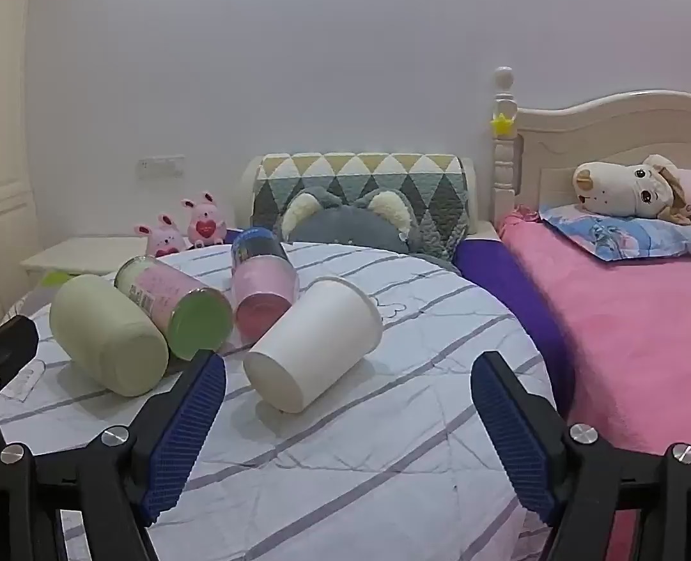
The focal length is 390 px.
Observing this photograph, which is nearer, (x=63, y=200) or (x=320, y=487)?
(x=320, y=487)

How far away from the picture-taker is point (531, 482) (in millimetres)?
72

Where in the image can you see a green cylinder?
(108, 335)

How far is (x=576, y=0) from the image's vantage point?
3.179 ft

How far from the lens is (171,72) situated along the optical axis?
1.294 meters

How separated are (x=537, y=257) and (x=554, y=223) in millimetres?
273

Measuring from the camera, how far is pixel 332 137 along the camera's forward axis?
1.318m

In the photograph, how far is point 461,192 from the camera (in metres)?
1.142

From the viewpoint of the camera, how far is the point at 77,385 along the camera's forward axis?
7.84 inches

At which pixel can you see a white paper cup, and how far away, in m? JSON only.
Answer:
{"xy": [312, 344], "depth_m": 0.201}

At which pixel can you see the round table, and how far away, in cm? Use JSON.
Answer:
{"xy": [354, 488], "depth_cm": 14.7}

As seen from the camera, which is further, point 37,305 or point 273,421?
point 37,305

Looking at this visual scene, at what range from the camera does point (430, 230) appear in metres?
1.136

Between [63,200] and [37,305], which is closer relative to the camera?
[37,305]

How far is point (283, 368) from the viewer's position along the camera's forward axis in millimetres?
188

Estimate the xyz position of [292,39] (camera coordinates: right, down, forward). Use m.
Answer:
(-0.189, -0.844, 1.192)

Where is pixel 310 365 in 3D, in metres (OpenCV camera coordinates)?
(-0.018, 0.043, 0.196)

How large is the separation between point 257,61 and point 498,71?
33.40 inches

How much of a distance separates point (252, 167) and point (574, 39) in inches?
49.43

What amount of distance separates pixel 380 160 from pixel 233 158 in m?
0.569
